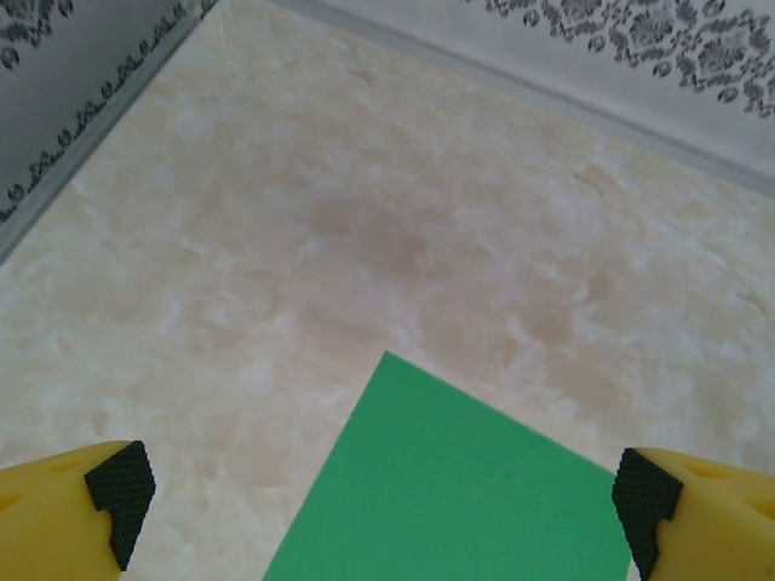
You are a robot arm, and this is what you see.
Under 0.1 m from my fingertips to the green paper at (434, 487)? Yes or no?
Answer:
no
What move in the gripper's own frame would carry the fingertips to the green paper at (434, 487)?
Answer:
right by 0.031 m / down by 0.158 m / forward by 0.138 m
